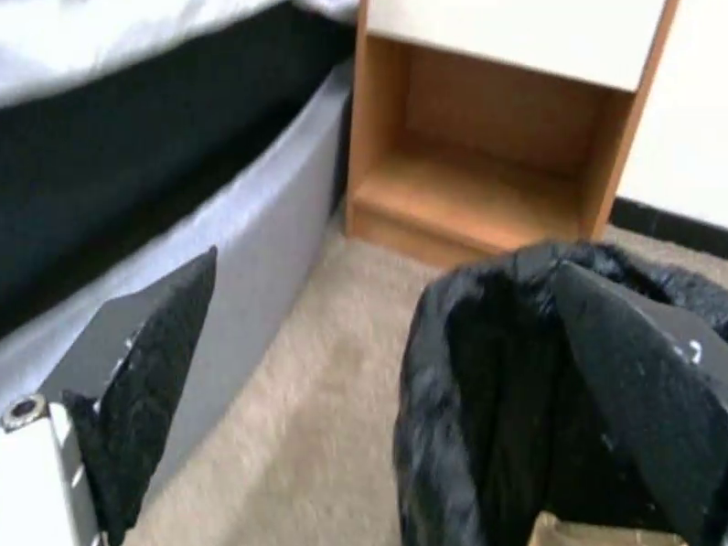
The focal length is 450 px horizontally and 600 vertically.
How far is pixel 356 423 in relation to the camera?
1.782 ft

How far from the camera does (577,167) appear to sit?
91.4cm

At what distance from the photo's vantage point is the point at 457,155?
0.93 m

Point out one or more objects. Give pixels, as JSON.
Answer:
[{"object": "liner", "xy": [480, 404]}]

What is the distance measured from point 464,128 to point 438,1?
384 mm

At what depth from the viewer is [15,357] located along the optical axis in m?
0.29

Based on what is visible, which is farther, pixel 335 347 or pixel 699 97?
pixel 699 97

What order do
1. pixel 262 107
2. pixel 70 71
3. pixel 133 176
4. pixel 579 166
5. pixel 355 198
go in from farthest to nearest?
pixel 579 166
pixel 355 198
pixel 262 107
pixel 133 176
pixel 70 71

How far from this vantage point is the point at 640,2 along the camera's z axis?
0.53 m

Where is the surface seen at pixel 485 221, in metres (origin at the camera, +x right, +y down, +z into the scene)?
(0.204, -0.065, 0.761)

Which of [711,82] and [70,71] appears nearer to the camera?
[70,71]

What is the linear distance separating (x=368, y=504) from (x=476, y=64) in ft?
2.32

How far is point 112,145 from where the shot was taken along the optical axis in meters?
0.34

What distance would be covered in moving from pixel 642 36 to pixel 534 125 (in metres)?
0.38

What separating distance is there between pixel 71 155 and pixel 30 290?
76mm

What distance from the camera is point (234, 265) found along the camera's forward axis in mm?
464

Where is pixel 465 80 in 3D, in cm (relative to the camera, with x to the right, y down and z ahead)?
(21.2, -30.0, 93.6)

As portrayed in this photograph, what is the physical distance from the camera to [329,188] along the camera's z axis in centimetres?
74.0
